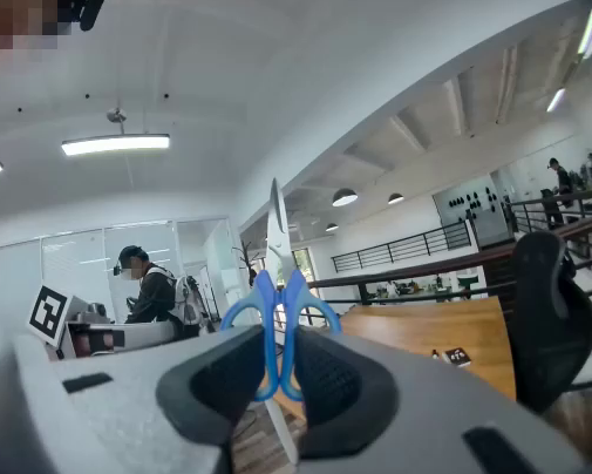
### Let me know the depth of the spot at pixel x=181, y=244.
270 centimeters

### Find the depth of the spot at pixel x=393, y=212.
688 centimeters

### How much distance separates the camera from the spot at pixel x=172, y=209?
253 centimeters

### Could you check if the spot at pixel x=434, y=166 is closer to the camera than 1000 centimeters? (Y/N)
Y

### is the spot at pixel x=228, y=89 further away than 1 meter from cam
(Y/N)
Y

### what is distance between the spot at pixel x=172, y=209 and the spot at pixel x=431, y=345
341 centimeters

